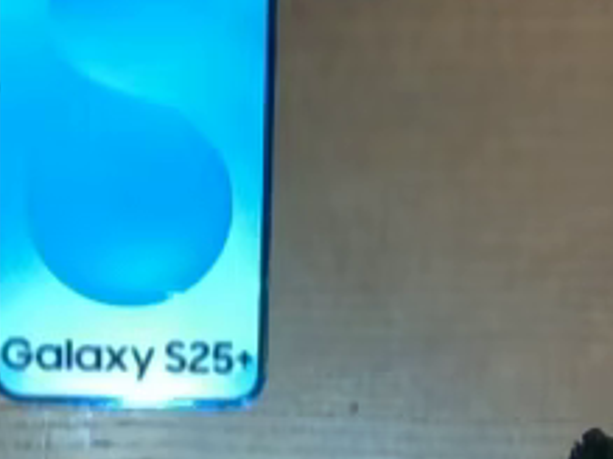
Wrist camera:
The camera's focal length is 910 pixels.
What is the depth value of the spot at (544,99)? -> The depth is 25.7 cm.
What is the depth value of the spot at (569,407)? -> The depth is 27.1 cm.
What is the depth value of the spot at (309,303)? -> The depth is 25.8 cm.
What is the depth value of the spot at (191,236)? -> The depth is 24.3 cm.
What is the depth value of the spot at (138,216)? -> The depth is 24.0 cm.
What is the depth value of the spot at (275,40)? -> The depth is 23.8 cm.
